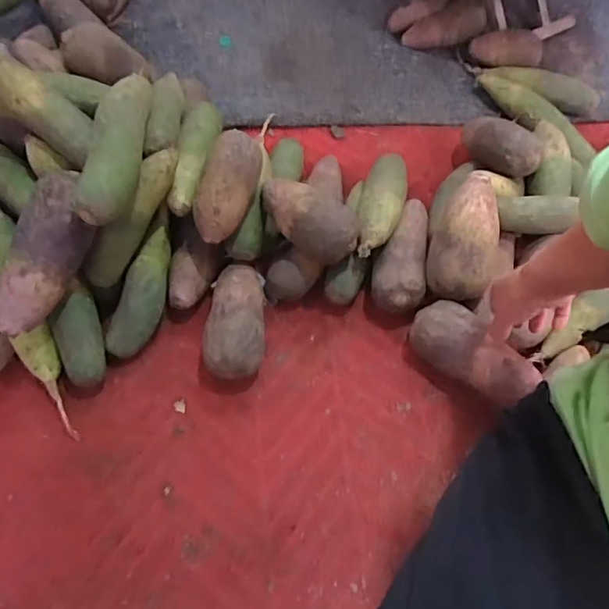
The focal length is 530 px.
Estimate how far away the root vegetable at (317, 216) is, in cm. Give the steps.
Endpoints: (262, 191), (356, 247)
Actual size ≈ 13.4 cm
Size in the image = √((356 - 262)² + (247 - 191)²) = 109 px
Distance from the camera = focal length × actual size / size in the image = 530 × 13.4 / 109 = 65.2 cm
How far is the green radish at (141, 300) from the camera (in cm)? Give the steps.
Endpoints: (166, 228), (119, 358)
Actual size ≈ 17.1 cm
Size in the image = √((166 - 119)² + (358 - 228)²) = 138 px
Distance from the camera = focal length × actual size / size in the image = 530 × 17.1 / 138 = 65.7 cm
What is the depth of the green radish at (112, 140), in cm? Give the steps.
Endpoints: (135, 73), (95, 226)
Actual size ≈ 17.6 cm
Size in the image = √((135 - 95)² + (226 - 73)²) = 158 px
Distance from the camera = focal length × actual size / size in the image = 530 × 17.6 / 158 = 59.0 cm
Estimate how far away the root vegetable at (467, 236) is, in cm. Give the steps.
Endpoints: (477, 174), (451, 299)
Actual size ≈ 16.3 cm
Size in the image = √((477 - 451)² + (299 - 174)²) = 128 px
Distance from the camera = focal length × actual size / size in the image = 530 × 16.3 / 128 = 67.5 cm
